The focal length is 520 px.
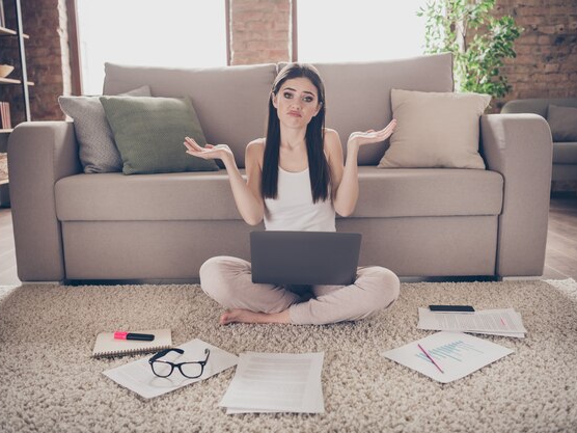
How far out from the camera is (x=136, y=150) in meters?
2.18

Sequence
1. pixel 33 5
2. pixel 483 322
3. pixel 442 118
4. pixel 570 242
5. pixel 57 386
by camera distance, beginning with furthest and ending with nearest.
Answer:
pixel 33 5 > pixel 570 242 > pixel 442 118 > pixel 483 322 > pixel 57 386

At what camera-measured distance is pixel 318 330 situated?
161 centimetres

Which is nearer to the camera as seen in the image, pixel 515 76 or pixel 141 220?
pixel 141 220

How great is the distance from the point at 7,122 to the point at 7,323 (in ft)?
9.39

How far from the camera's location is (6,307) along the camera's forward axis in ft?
6.05

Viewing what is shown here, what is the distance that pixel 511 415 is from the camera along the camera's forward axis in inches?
45.3

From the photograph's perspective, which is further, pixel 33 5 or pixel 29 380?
pixel 33 5

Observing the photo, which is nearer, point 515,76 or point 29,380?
point 29,380

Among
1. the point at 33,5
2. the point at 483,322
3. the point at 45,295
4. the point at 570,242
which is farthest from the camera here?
the point at 33,5

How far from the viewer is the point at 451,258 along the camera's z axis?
2.10 m

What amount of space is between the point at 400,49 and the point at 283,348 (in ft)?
13.9

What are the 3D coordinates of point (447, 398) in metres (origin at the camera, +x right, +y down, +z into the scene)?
(0.37, 0.43, 1.22)

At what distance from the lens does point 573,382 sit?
1.29 meters

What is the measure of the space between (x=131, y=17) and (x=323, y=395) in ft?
15.2

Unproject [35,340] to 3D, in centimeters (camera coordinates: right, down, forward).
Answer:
(-77, 38, 157)

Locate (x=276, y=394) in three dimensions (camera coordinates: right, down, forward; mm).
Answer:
(-28, 413, 1203)

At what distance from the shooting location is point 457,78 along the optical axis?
4.39 m

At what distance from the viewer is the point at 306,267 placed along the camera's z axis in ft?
4.96

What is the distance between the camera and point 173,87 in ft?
8.47

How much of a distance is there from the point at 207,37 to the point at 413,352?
426cm

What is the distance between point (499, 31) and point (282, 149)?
3165 millimetres

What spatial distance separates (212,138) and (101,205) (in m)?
0.72
